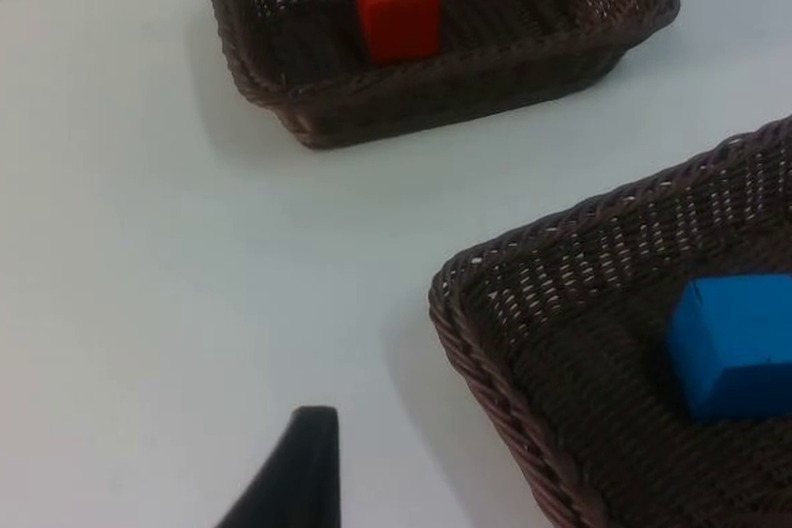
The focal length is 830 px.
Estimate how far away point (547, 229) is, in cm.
43.3
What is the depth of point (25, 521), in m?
0.411
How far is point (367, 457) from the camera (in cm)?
42.1
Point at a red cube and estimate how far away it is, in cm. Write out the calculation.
Pixel: (397, 8)
Edges: (359, 18), (439, 2)
Apparent size = √((439 - 359)² + (18 - 2)²) = 82 px
Actual size ≈ 5.5 cm
Depth = focal length × actual size / apparent size = 830 × 5.5 / 82 = 55.7 cm
